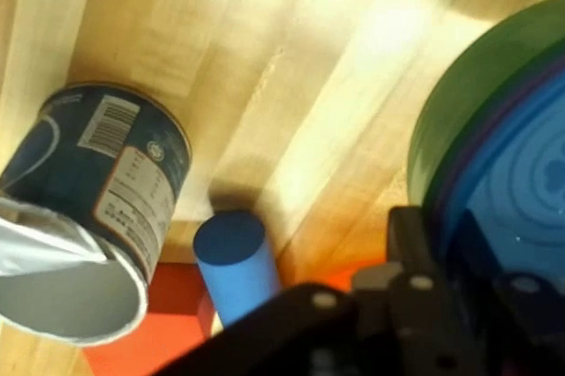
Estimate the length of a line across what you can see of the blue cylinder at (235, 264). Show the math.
True span ≈ 3.7 cm
Opposite edges: (202, 276), (272, 252)
Span in the image = sqrt((272 - 202)^2 + (276 - 252)^2) = 74 px
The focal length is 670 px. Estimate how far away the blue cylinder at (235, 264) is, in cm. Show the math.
Distance = focal length * true span / span in the image = 670 * 3.7 / 74 = 33.5 cm
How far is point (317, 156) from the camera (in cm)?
32.9
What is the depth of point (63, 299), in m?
0.291
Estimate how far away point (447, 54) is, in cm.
28.5
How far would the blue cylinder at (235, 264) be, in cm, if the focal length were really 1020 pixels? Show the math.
Distance = focal length * true span / span in the image = 1020 * 3.7 / 74 = 51.0 cm
